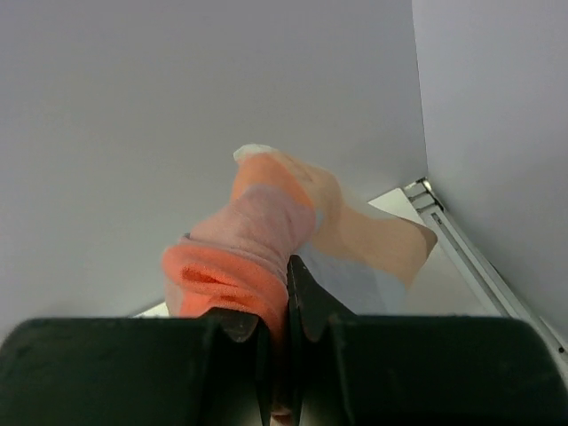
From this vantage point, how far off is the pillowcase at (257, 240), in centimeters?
About 11.4 cm.
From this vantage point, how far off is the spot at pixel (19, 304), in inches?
About 24.1 in.
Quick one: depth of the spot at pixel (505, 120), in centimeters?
About 34.8 cm.
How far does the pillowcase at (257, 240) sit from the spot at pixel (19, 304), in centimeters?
About 69.6 cm.
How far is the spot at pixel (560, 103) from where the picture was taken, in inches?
About 10.7 in.
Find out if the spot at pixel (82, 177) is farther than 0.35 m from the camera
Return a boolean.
True
